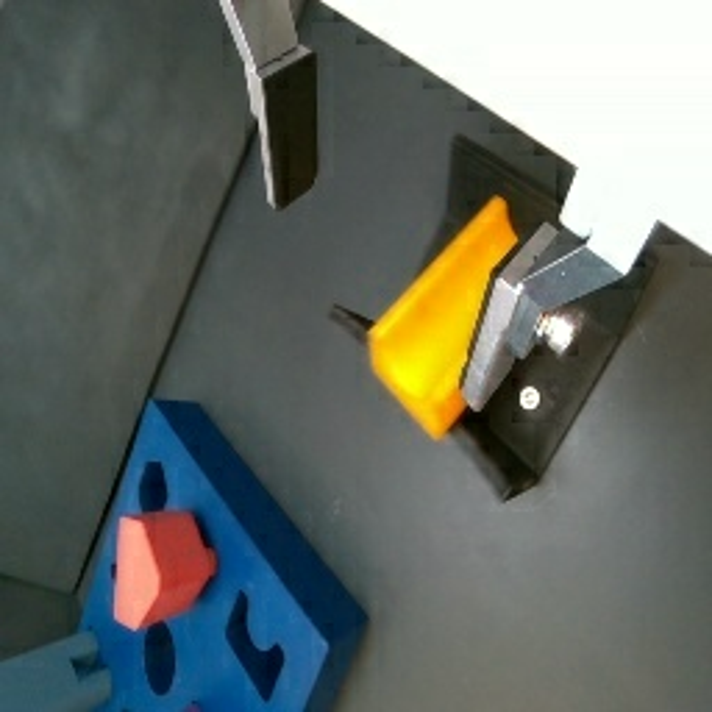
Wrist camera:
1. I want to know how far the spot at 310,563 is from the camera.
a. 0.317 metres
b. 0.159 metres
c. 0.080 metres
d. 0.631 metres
a
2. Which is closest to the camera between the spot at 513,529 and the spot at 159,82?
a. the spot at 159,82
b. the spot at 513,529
b
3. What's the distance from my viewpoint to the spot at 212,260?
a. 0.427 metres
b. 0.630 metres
a
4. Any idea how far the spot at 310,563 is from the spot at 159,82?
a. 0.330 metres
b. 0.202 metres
a
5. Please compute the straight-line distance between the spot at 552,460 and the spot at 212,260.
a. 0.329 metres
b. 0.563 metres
a
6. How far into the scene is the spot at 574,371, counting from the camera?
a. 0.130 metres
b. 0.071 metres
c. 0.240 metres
c
